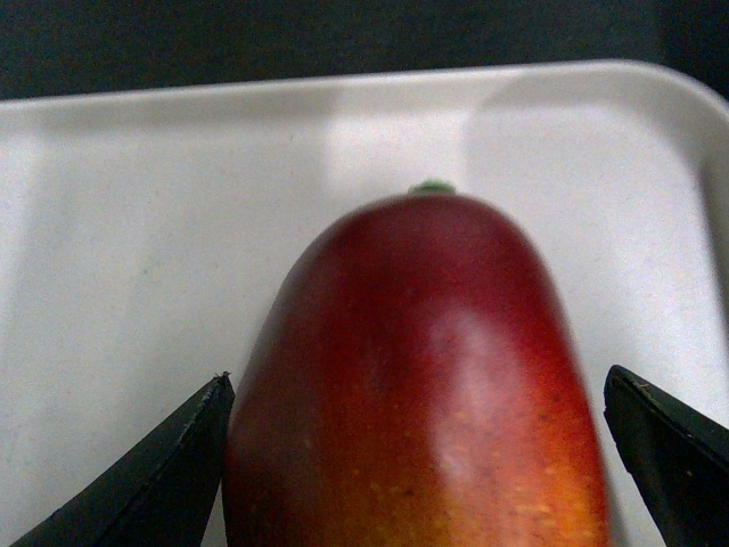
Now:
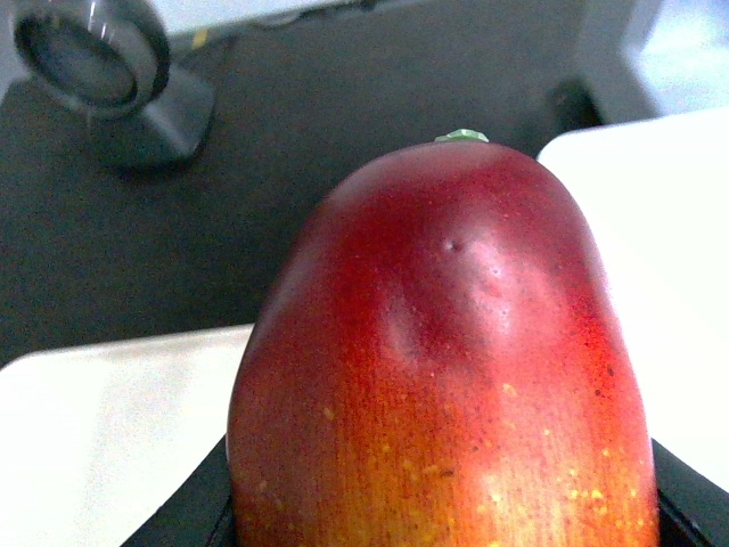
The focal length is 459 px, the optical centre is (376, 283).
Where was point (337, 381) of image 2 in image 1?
moved
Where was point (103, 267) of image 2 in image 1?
out of view
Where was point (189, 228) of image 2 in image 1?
out of view
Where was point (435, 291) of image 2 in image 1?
moved
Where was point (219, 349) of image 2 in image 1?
[167, 122]
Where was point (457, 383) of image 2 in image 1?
moved
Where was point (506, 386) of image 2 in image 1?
moved
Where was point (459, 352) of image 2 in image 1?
moved
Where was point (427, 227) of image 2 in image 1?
moved
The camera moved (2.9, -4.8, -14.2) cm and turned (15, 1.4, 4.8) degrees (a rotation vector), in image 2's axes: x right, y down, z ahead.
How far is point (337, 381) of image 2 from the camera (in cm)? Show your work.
Same point in image 1: it moved, so can't triangulate
Estimated depth ≈ 6.1 cm
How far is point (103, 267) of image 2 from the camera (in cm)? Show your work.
Same point in image 1: out of view, so can't triangulate
Estimated depth ≈ 33.6 cm
